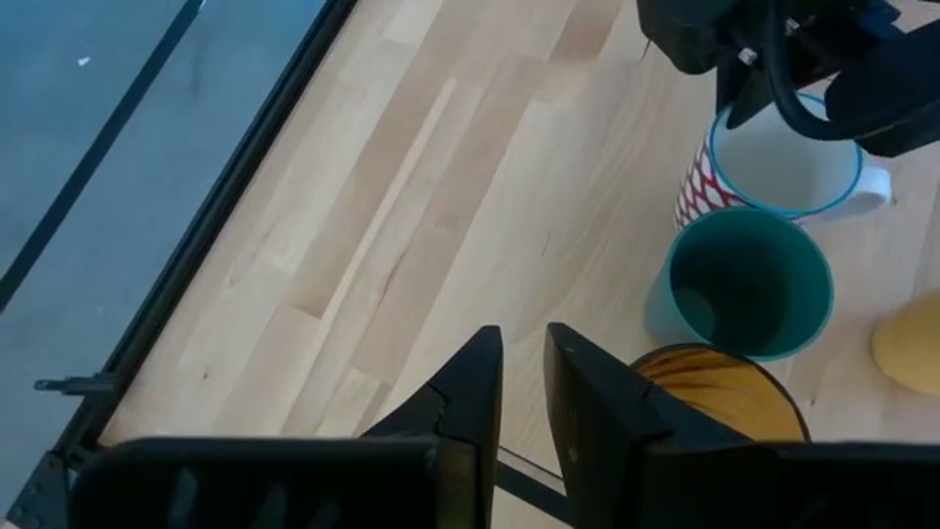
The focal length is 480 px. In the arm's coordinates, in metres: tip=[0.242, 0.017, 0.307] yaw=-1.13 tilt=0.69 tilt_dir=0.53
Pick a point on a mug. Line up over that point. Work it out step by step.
Mug: pixel (768, 169)
Going straight down, the gripper lands at: (516, 412)
Gap right in the picture: about 0.169 m
Gap up in the picture: about 0.143 m
Picture right, in the arm's axes = (cos(yaw), sin(yaw)) = (cos(-1.13), sin(-1.13)) = (0.427, -0.904)
Picture up, in the arm's axes = (-sin(yaw), cos(yaw)) = (0.904, 0.427)
Move = gap right * picture right + gap up * picture up = 0.169 * (0.427, -0.904) + 0.143 * (0.904, 0.427) = (0.201, -0.092) m
Goal = tip + move = (0.242, 0.017) + (0.201, -0.092) = (0.443, -0.075) m
Distance to move = sqrt(0.201^2 + (-0.092)^2) = 0.221 m
Lined up to begin with (within 0.02 m)? 0.221 >= 0.02, so no
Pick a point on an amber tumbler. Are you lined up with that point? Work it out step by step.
Amber tumbler: pixel (716, 381)
Going straight down, the gripper lands at: (516, 412)
Gap right in the picture: about 0.101 m
Gap up in the picture: about 0.006 m
Picture right, in the arm's axes = (cos(yaw), sin(yaw)) = (cos(-1.13), sin(-1.13)) = (0.427, -0.904)
Picture up, in the arm's axes = (-sin(yaw), cos(yaw)) = (0.904, 0.427)
Move = gap right * picture right + gap up * picture up = 0.101 * (0.427, -0.904) + 0.006 * (0.904, 0.427) = (0.049, -0.089) m
Goal = tip + move = (0.242, 0.017) + (0.049, -0.089) = (0.291, -0.072) m
Distance to move = sqrt(0.049^2 + (-0.089)^2) = 0.102 m
Lined up (within 0.02 m)? 0.102 >= 0.02, so no
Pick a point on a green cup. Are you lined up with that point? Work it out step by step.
Green cup: pixel (742, 288)
Going straight down, the gripper lands at: (516, 412)
Gap right in the picture: about 0.160 m
Gap up in the picture: about 0.077 m
Picture right, in the arm's axes = (cos(yaw), sin(yaw)) = (cos(-1.13), sin(-1.13)) = (0.427, -0.904)
Picture up, in the arm's axes = (-sin(yaw), cos(yaw)) = (0.904, 0.427)
Move = gap right * picture right + gap up * picture up = 0.160 * (0.427, -0.904) + 0.077 * (0.904, 0.427) = (0.138, -0.112) m
Goal = tip + move = (0.242, 0.017) + (0.138, -0.112) = (0.380, -0.095) m
Distance to move = sqrt(0.138^2 + (-0.112)^2) = 0.178 m
Lined up (within 0.02 m)? 0.178 >= 0.02, so no
